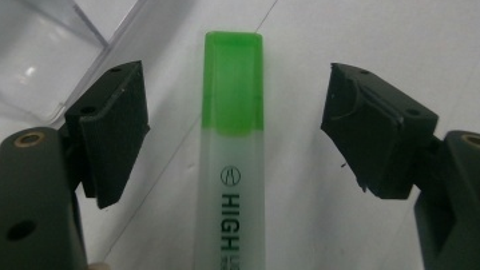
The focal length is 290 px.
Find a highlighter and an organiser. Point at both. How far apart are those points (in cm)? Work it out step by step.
Highlighter: pixel (231, 143), depth ≈ 10.6 cm
Organiser: pixel (39, 43), depth ≈ 12.6 cm
Gap in the image plane ≈ 9.3 cm
Depth gap = 12.6 − 10.6 = 2.0 cm
Straight-line distance = √(gap in the image plane² + depth gap²) = √(9.3² + 2.0²) = 9.5 cm
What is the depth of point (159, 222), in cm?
11.4
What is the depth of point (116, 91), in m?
0.086
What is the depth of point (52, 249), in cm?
4.7
